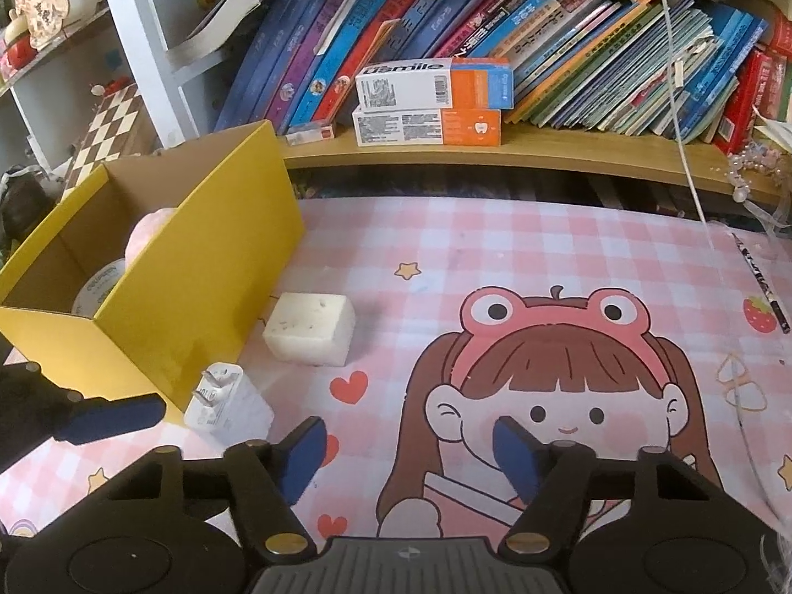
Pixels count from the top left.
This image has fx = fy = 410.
Prompt: Is the soap located at (310, 327) more than 3 centimetres wide, edge to edge?
Response: yes

Prompt: How far from the camera would you say the jar located at (98, 285) is (cm)? Don't use digits.
Response: thirty-two centimetres

